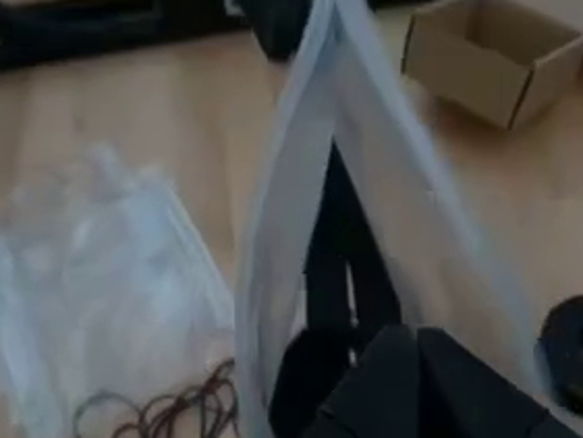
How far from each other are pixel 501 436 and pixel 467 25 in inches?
21.38

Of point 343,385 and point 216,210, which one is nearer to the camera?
point 343,385

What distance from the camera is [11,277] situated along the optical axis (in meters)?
0.51

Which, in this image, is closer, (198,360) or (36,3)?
(198,360)

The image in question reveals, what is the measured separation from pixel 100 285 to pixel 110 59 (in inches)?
9.75

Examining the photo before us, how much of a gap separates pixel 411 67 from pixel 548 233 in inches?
6.48

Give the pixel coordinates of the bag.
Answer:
[420,241]

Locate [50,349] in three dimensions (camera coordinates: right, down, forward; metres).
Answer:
(-0.163, 0.089, 0.469)

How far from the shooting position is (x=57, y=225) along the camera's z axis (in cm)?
53.1

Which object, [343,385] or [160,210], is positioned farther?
[160,210]

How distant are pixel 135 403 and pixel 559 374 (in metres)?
0.26

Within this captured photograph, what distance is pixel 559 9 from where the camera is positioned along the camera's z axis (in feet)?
1.75

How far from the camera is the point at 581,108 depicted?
1.759 feet

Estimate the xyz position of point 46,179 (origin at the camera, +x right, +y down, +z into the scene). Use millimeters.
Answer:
(-197, -31, 561)

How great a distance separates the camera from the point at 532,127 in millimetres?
531

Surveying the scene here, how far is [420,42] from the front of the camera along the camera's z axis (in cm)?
50.6

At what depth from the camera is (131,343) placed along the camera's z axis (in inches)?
18.24

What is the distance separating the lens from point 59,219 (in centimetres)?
53.4
